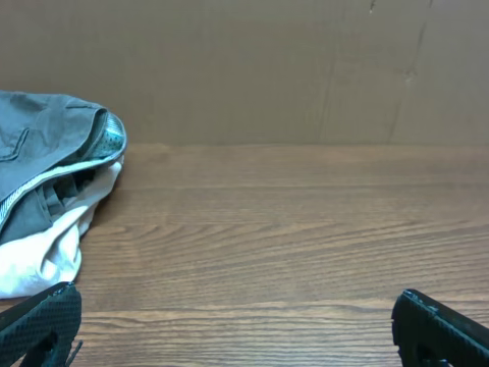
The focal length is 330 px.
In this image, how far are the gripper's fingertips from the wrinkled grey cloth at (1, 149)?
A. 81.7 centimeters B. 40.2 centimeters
B.
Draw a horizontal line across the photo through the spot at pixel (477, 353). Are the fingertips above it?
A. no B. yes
B.
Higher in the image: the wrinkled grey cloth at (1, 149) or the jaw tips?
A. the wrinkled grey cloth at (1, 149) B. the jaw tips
A.
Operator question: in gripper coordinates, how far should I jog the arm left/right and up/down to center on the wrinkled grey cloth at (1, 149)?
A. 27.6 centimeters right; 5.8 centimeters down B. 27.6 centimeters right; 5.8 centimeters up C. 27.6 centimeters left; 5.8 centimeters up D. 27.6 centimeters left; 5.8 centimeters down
D.
